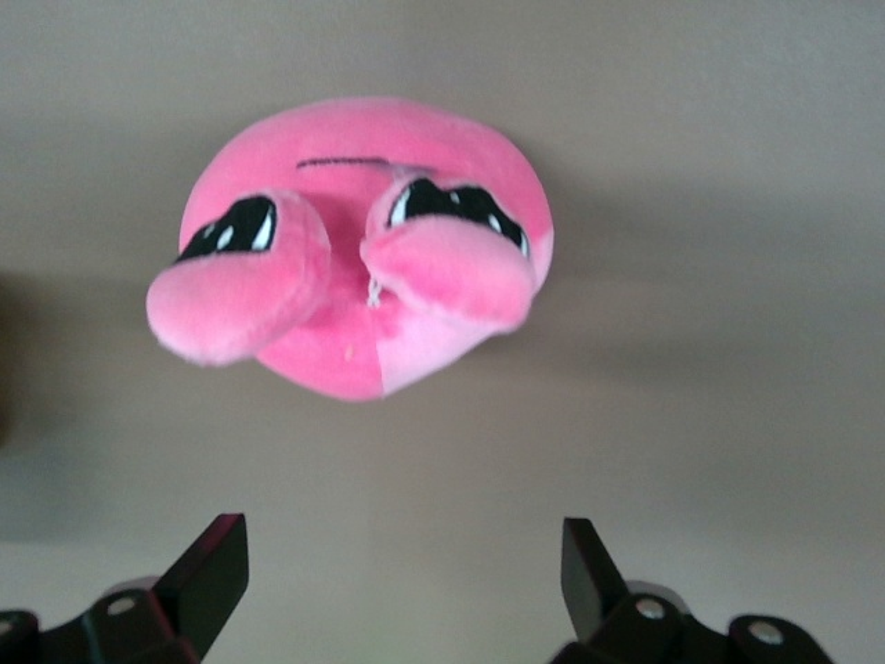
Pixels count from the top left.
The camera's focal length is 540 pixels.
(1) How would the gripper need to translate, in its own coordinates, for its tips to touch the toy at pixel 425,215? Answer in a sentence.
Solution: Expressed in the hand's own frame, the displacement to the toy at pixel 425,215 is 0.5 cm to the right, 9.5 cm up and 0.4 cm forward.
